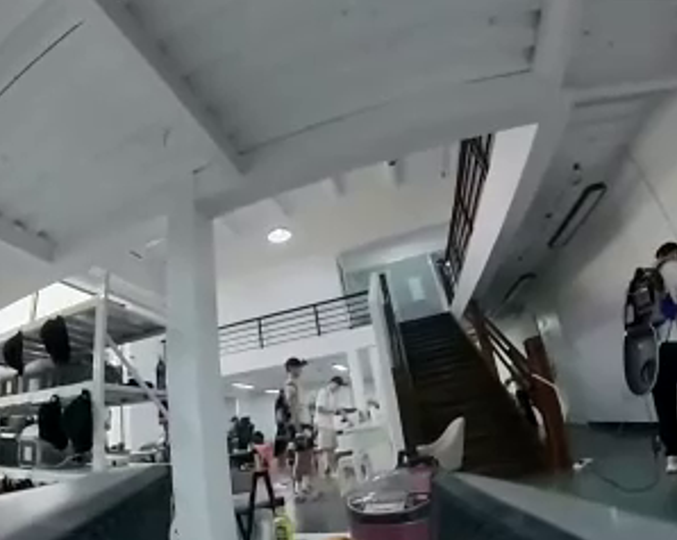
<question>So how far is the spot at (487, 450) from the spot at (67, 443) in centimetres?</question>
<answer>379 cm</answer>
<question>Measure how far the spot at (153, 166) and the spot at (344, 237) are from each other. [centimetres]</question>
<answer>555 cm</answer>
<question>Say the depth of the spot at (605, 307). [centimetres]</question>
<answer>362 cm</answer>
